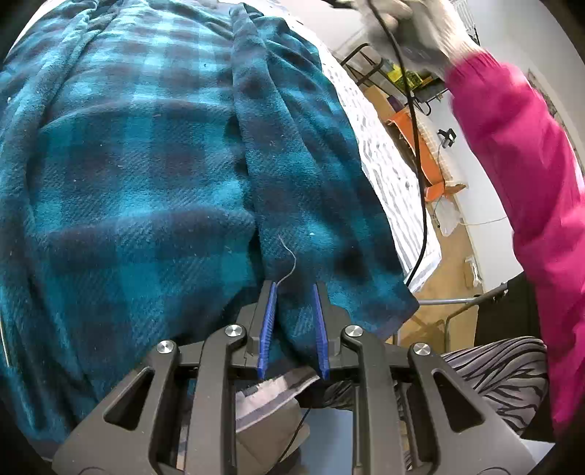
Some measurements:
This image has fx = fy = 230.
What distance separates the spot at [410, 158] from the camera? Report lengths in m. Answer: It's roughly 1.551 meters from the lens.
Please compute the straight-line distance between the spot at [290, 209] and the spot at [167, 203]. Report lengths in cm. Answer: Around 7.8 centimeters.
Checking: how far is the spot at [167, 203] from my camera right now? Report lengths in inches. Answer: Roughly 4.5 inches from the viewpoint.
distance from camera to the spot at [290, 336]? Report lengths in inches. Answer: The spot at [290, 336] sits about 4.9 inches away.
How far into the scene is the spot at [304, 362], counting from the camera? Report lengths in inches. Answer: 5.2 inches.
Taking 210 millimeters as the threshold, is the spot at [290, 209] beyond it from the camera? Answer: no
